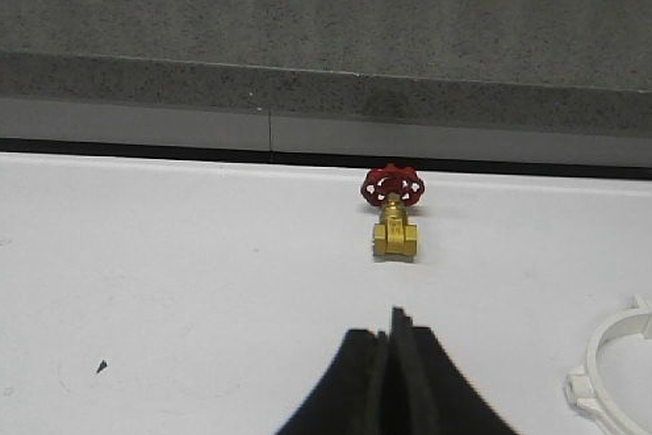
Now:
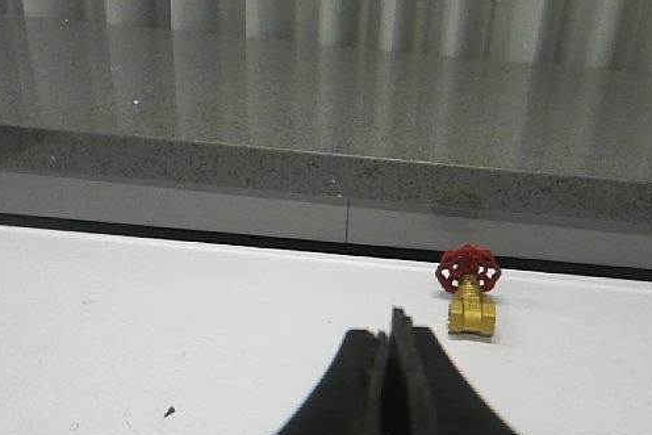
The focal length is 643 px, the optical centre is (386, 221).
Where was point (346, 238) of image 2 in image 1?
[269, 146]
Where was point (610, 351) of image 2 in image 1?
[524, 263]
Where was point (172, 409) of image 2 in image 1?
[104, 363]
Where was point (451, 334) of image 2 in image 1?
[376, 256]
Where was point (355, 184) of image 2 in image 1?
[274, 96]
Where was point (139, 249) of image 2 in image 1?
[52, 170]
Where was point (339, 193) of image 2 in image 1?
[258, 106]
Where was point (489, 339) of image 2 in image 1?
[411, 259]
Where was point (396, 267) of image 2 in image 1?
[322, 177]
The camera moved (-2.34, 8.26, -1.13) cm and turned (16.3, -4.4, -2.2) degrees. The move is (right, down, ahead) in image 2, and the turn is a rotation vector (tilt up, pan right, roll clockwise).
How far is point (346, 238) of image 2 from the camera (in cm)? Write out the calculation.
Same point in image 1: (269, 146)
Lens distortion: small
With the camera's turn undone = (269, 146) rotated by (-16.3, 4.4, 2.2) degrees = (319, 327)
Disparity in y = 327 − 238 = 89 px
Pixels from centre = 327 − 221 = 106 px
Depth = (focal length × move down − pixels from centre × move ahead) / disparity = (643 × 8.26 − 106 × (-1.13)) / 89 = (5311.18 − (-119.78)) / 89 = 5430.96 / 89 = 61.0 cm
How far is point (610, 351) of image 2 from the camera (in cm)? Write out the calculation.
Same point in image 1: (524, 263)
Lens distortion: small
With the camera's turn undone = (524, 263) rotated by (-16.3, 4.4, 2.2) degrees = (582, 465)
Disparity in y = 465 − 351 = 114 px
Pixels from centre = 465 − 221 = 244 px
Depth = (focal length × move down − pixels from centre × move ahead) / disparity = (643 × 8.26 − 244 × (-1.13)) / 114 = (5311.18 − (-275.72)) / 114 = 5586.9 / 114 = 49.0 cm
